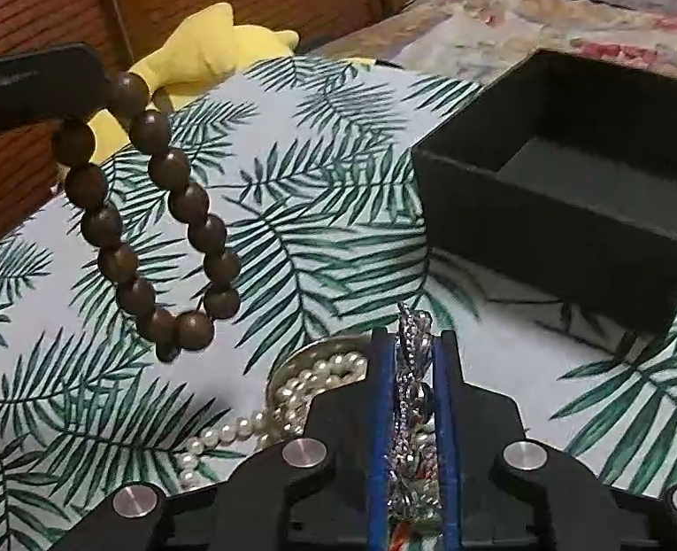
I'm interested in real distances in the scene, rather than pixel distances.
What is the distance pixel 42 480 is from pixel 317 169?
0.800ft

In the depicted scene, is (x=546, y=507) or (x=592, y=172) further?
(x=592, y=172)

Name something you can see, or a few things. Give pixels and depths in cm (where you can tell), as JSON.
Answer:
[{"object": "silver chain ornament", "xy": [413, 393]}, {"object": "open black box", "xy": [549, 254], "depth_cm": 21.3}, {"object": "pearl necklace", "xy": [241, 427]}]

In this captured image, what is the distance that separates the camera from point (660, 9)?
1598mm

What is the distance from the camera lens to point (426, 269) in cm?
26.1

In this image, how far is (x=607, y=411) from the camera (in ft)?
0.606

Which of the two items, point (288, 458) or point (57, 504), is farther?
point (57, 504)

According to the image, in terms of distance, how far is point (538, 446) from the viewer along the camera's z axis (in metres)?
0.081

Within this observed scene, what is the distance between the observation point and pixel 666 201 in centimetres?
25.0

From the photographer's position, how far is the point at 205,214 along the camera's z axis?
0.170 metres

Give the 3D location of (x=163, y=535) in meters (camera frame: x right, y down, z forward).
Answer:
(-0.026, 0.038, 0.070)

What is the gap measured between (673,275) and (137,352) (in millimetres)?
245

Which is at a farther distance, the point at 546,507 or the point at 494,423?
the point at 494,423

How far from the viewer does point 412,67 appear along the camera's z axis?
1.016 m

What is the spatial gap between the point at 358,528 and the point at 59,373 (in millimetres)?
246

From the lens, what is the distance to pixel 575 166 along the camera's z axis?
286 millimetres

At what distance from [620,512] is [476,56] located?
3.769ft

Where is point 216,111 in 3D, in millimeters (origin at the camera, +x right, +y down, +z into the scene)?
(-107, -138, 446)
